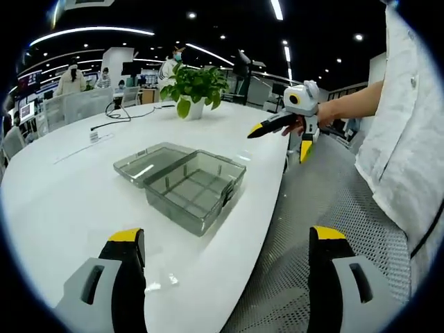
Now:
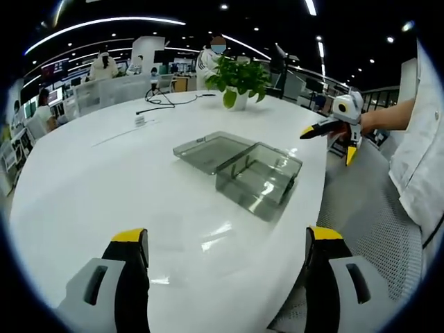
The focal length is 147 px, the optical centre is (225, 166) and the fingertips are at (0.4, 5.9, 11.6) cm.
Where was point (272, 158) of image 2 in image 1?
[215, 166]
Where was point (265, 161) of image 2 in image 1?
[208, 170]
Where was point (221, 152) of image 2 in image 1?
[159, 164]
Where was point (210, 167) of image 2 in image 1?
[140, 181]
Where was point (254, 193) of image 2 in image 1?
[185, 206]
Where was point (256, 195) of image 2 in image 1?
[186, 208]
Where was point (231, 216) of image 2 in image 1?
[159, 232]
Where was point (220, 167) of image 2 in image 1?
[148, 180]
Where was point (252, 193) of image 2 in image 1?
[182, 205]
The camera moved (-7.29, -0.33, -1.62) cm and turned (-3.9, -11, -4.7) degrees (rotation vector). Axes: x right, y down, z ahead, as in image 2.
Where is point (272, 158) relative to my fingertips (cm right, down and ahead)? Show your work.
Same point in image 1: (215, 166)
Lens distortion: too large to triangulate
Depth by eye ~ 33.5 cm
Right of the camera ~ 11.3 cm
Down from the camera ~ -1.8 cm
Offset = (right, down, depth) - fingertips = (11.3, -1.8, 33.5) - (0.4, 5.9, 11.6) = (10.9, -7.7, 21.9) cm
Between the fingers? no
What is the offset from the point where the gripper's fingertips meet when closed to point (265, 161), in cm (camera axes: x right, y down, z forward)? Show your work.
Same point in image 1: (208, 170)
Lens distortion: small
Corrected for the turn = (208, 170) rotated by (3.9, 11, 4.7) degrees = (236, 160)
Disparity in x = 236 - 265 = -29 px
Pixels from centre = 236 - 225 = 11 px
Depth = (focal length * move right - pixels from centre * move ahead) / disparity = (147 * (-7.29) - 11 * (-1.62)) / (-29) = (-1071.63 - (-17.82)) / (-29) = -1053.81 / (-29) = 36.3 cm
Right of the camera ~ 10.2 cm
Down from the camera ~ -1.1 cm
Offset = (right, down, depth) - fingertips = (10.2, -1.1, 36.3) - (0.4, 5.9, 11.6) = (9.8, -7.0, 24.7) cm
Between the fingers? no
